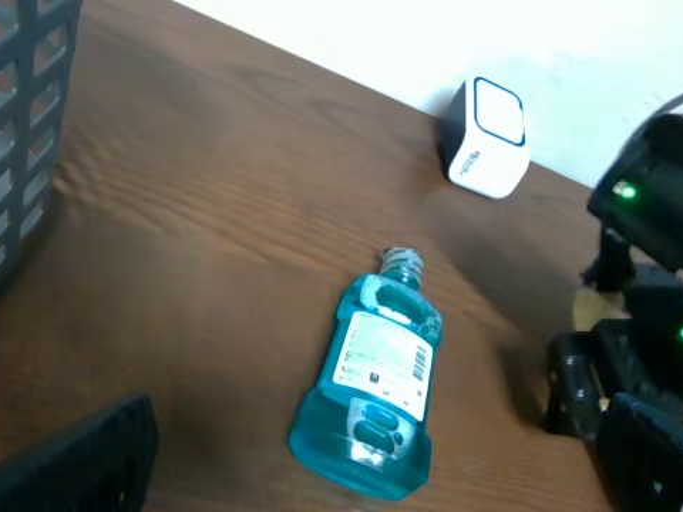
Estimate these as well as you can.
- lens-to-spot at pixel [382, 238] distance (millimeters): 401
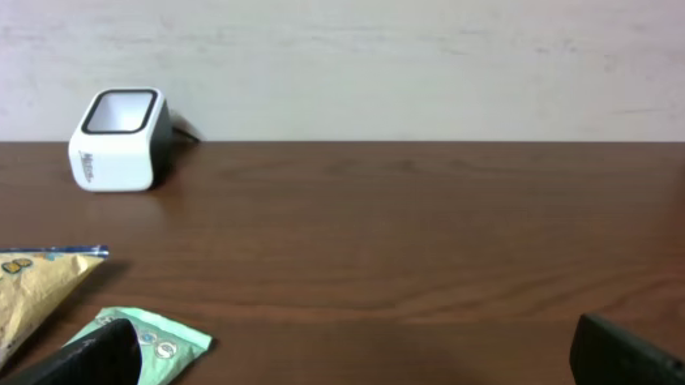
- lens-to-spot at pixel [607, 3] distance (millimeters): 517
